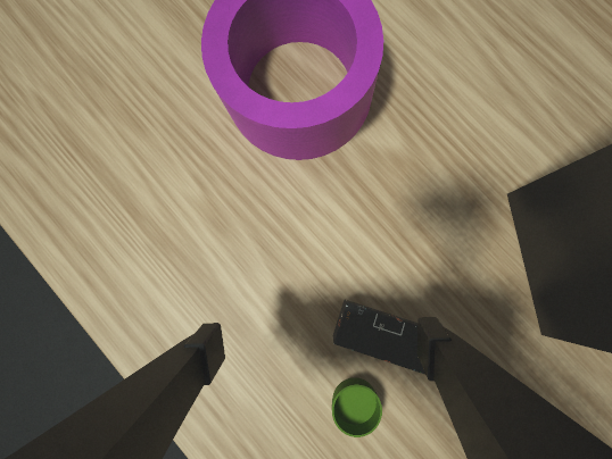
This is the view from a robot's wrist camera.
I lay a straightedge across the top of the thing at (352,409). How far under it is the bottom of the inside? 1.4cm.
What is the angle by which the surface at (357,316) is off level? 0 deg.
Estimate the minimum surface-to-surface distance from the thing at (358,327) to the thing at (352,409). 2.1cm.
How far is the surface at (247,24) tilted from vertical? 0 deg.
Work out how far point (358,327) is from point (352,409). 6.4cm.
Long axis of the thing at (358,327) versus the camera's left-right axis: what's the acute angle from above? 18 deg.
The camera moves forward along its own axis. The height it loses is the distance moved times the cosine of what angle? 10 deg.
